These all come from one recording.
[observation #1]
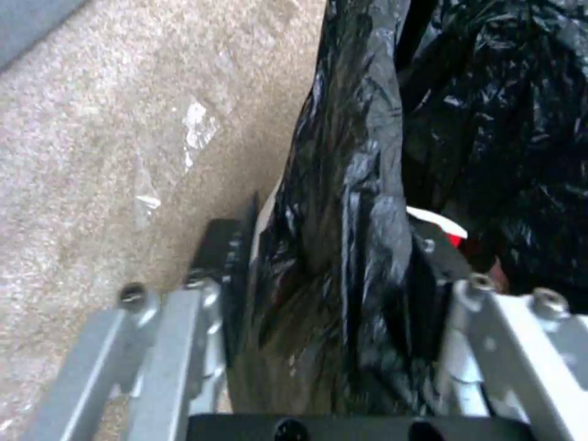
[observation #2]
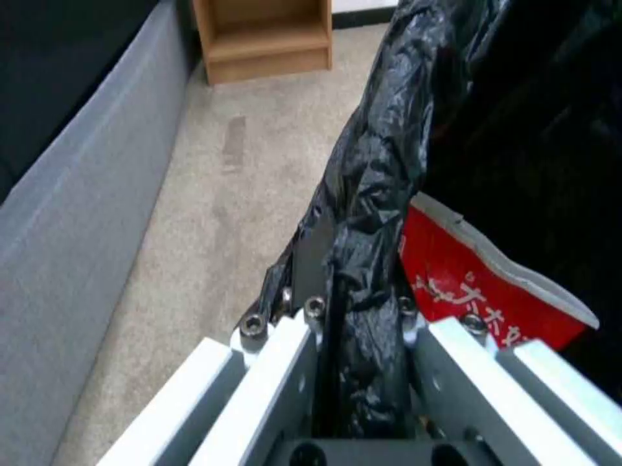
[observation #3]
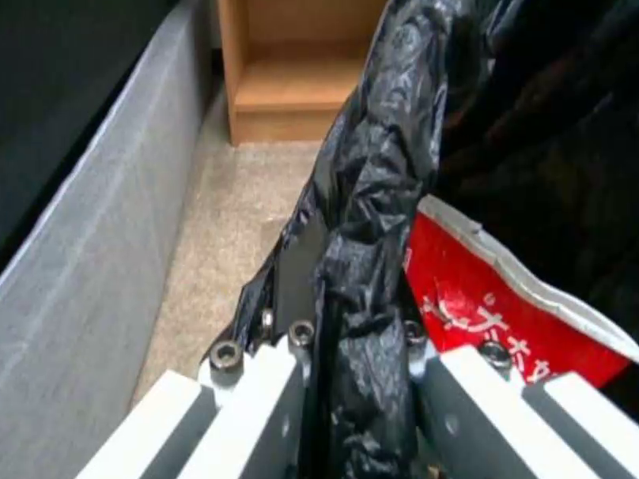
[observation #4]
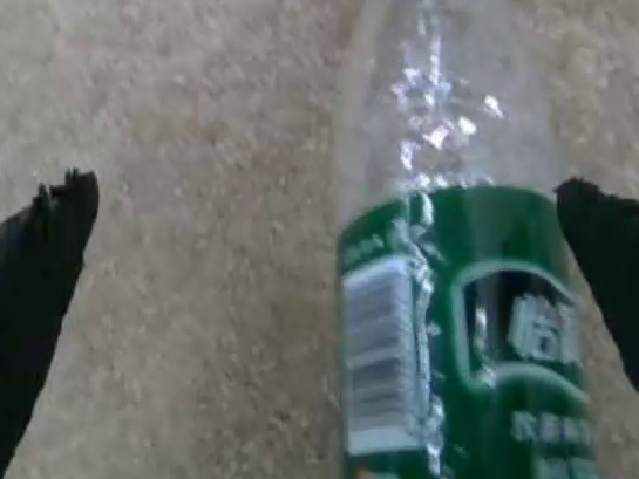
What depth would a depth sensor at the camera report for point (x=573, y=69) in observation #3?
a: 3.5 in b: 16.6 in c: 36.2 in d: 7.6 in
d

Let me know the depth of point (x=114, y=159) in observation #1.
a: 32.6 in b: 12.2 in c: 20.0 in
b

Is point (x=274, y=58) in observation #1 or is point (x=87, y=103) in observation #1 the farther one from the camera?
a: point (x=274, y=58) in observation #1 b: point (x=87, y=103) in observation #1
a

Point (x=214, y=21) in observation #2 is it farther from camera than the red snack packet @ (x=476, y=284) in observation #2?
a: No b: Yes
b

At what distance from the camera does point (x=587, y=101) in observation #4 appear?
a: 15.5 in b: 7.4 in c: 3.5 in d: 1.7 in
b

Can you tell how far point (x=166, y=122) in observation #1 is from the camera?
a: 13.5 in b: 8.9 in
a

